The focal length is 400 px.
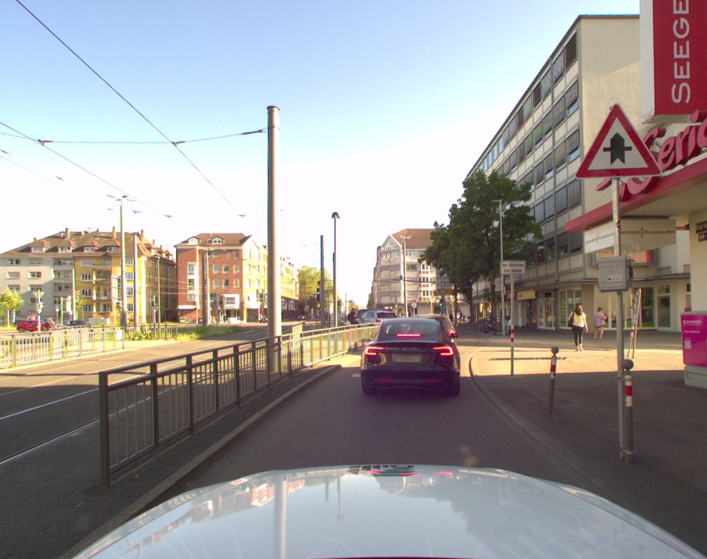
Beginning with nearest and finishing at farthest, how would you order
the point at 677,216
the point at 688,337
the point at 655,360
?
1. the point at 688,337
2. the point at 677,216
3. the point at 655,360

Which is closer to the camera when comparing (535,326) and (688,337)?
(688,337)

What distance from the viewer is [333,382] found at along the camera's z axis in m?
8.70

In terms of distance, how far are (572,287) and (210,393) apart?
2689 centimetres

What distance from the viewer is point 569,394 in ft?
22.4

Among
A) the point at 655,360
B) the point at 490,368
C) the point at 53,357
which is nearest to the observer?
the point at 490,368

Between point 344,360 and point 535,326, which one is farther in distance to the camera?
point 535,326

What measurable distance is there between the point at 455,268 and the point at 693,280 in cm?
2198

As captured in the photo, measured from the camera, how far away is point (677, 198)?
6.82 m

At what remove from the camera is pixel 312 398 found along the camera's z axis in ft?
23.9

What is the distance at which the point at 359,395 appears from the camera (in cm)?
707

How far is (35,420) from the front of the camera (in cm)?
571

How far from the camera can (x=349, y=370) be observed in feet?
34.4

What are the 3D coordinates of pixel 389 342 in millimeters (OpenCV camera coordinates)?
(644, 1088, 6928)

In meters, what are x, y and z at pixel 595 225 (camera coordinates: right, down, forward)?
(5.41, -1.18, 8.83)

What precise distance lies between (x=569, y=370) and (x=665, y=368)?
234cm

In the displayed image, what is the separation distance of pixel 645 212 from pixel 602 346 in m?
11.1

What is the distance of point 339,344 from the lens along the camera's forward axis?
41.4 ft

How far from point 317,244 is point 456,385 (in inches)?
808

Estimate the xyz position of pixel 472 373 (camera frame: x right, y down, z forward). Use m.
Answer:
(2.90, 2.26, 9.47)

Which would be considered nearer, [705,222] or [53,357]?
[705,222]

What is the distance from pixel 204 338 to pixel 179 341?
2.13 m

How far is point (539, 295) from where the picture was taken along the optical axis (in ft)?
104
